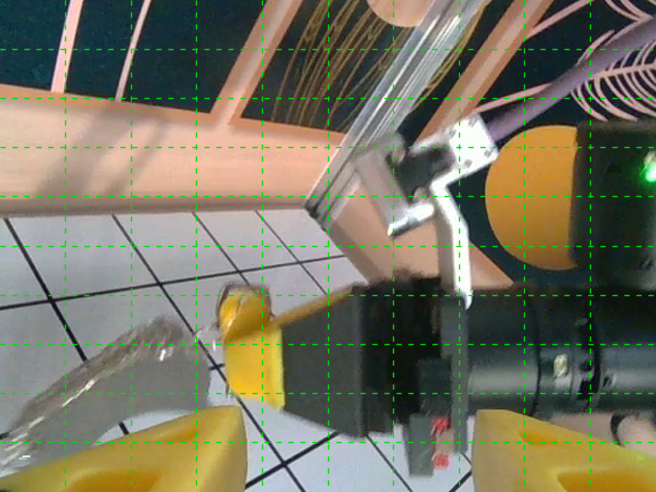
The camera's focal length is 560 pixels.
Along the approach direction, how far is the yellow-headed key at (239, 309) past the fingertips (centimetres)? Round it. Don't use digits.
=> Fourteen centimetres.
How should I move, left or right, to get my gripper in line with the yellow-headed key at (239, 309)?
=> Left.
